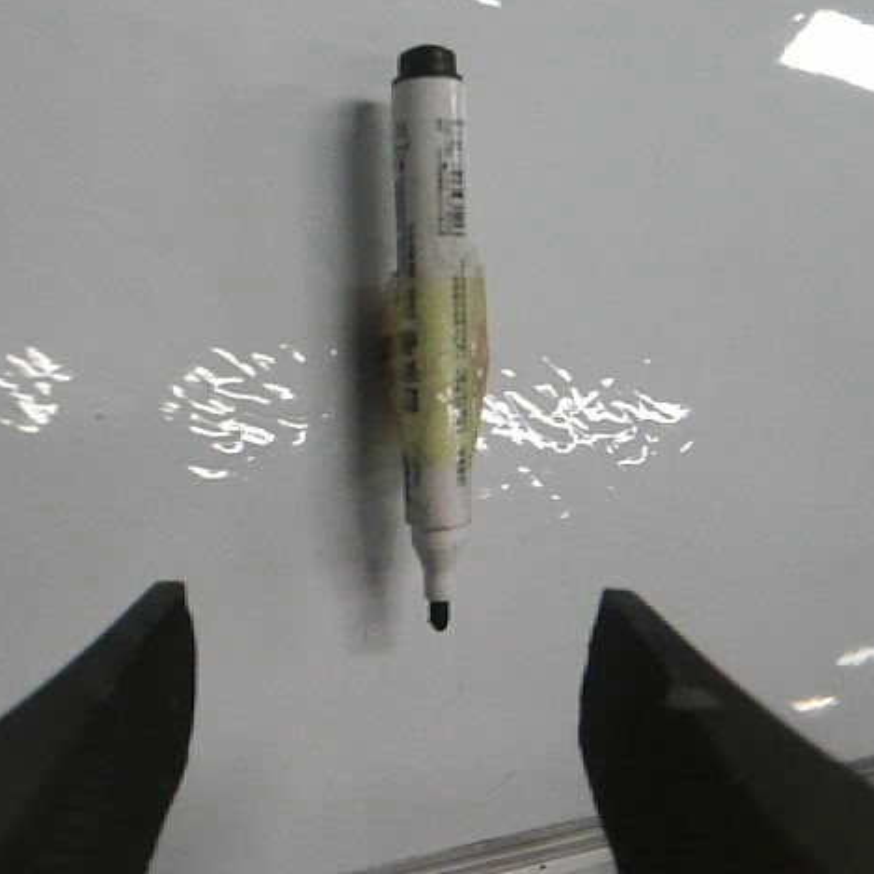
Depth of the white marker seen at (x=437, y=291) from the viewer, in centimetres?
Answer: 20.0 centimetres
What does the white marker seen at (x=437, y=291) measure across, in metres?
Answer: 0.022 metres
